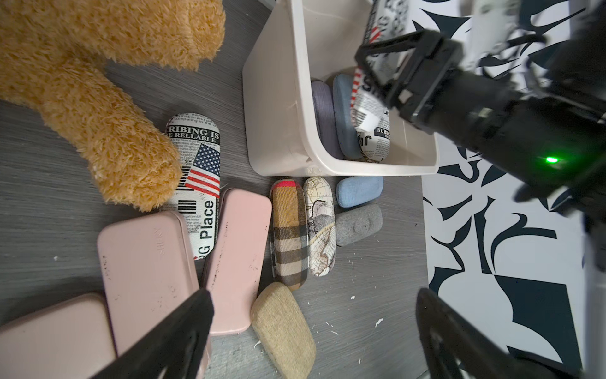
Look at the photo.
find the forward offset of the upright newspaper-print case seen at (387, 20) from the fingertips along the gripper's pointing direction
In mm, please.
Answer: around 232 mm
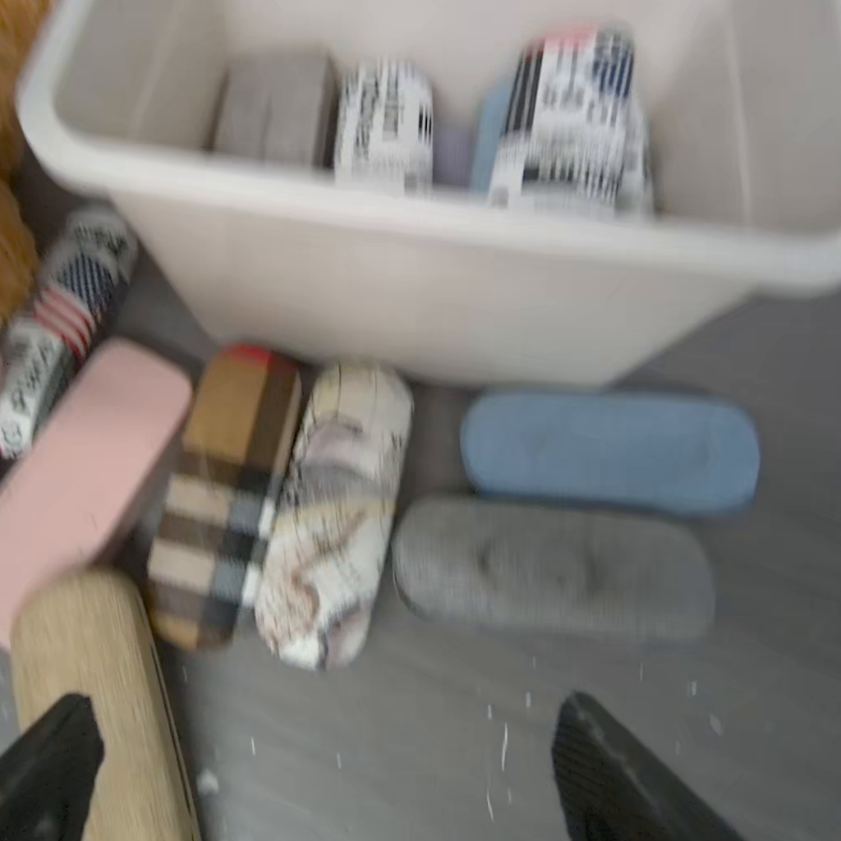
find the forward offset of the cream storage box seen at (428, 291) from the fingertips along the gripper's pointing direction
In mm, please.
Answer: around 187 mm
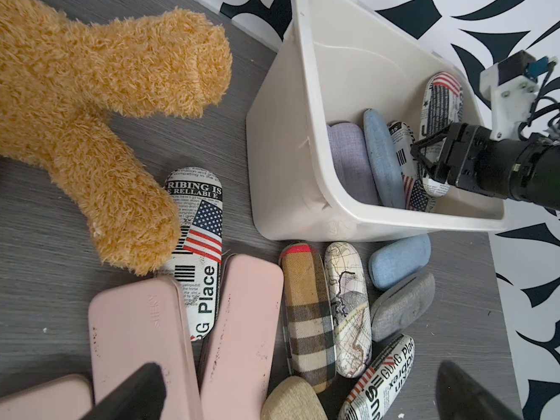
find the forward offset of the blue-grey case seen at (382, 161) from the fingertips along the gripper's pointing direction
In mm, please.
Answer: around 307 mm
